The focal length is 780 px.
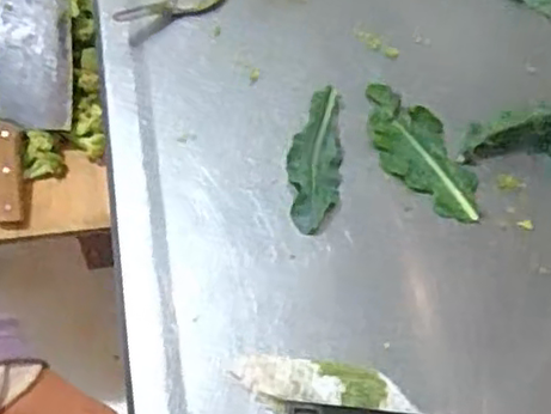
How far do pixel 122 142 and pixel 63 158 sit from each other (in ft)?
1.008

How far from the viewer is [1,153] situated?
91.5 cm

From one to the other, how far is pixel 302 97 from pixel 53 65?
0.402 metres

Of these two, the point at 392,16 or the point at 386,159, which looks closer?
the point at 386,159

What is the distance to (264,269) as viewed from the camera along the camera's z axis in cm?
62.2

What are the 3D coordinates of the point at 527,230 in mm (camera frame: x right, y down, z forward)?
(207, 19, 650)

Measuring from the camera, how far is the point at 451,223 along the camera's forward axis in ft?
2.123

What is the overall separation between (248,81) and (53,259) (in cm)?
80.1

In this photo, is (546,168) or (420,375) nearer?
(420,375)

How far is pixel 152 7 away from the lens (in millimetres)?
698

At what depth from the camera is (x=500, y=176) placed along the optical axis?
666 mm

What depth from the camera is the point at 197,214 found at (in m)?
0.644

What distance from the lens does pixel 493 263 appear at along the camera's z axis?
63.2 cm

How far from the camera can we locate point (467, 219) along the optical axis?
2.128 ft

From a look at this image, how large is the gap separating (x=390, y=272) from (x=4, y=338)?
0.312 meters

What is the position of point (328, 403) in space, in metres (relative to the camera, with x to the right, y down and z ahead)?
(0.037, 0.140, 0.556)

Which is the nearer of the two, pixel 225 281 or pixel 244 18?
pixel 225 281

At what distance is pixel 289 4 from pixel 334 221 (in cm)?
22.2

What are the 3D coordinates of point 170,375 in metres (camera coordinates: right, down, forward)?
(-0.078, 0.125, 0.578)

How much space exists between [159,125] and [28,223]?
1.017ft

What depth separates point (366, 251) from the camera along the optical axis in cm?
63.2

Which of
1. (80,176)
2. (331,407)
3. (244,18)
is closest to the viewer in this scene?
(331,407)

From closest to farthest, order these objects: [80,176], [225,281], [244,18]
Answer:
[225,281]
[244,18]
[80,176]
